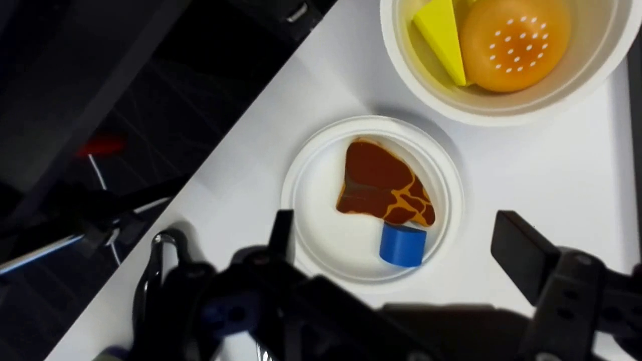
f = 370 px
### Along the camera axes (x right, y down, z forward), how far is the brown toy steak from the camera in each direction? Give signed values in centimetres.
[4.7, 0.9, 28.9]

